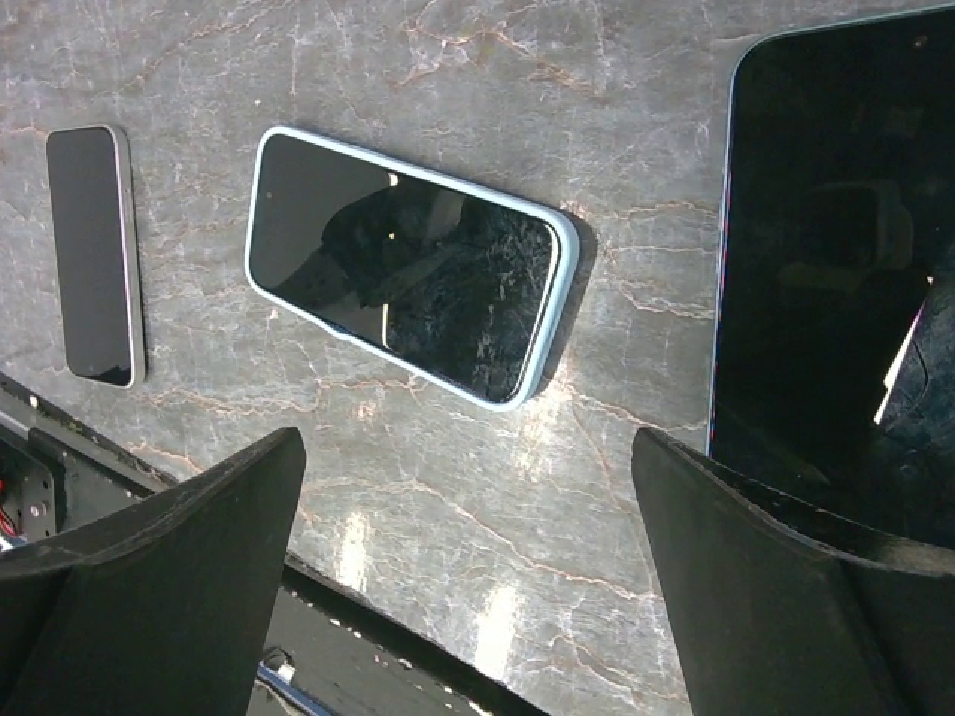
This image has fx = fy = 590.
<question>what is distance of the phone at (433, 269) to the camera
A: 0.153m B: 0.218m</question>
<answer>B</answer>
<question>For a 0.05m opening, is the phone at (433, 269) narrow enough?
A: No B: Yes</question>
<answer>A</answer>
